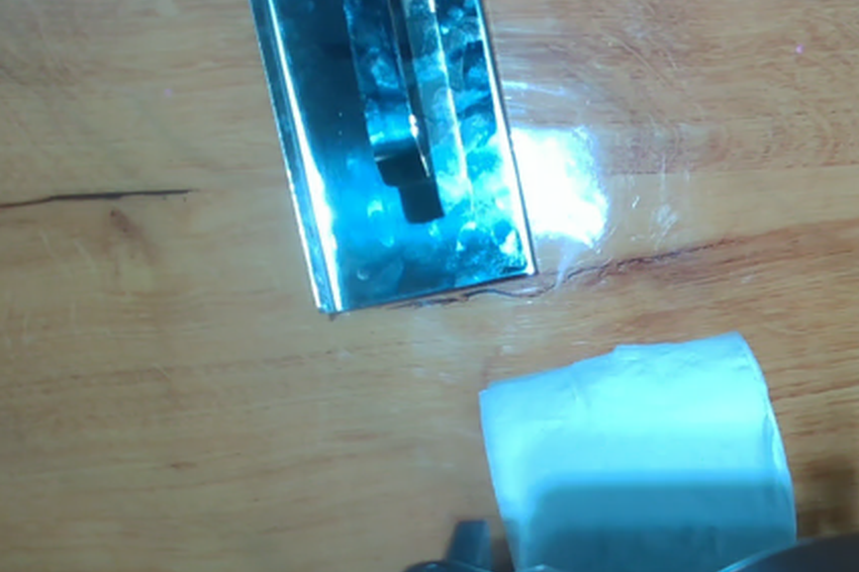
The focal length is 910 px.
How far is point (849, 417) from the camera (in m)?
0.427
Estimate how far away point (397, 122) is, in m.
0.343
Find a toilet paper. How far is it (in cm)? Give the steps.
Position in the image: (637, 465)
Edge pixels: (499, 509), (778, 433)
Span in pixels = sqrt((778 - 499)^2 + (509 - 433)^2) = 289 px
True span: about 10.7 cm
Depth = focal length * true span / span in pixels = 910 * 10.7 / 289 = 33.7 cm
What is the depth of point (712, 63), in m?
0.425
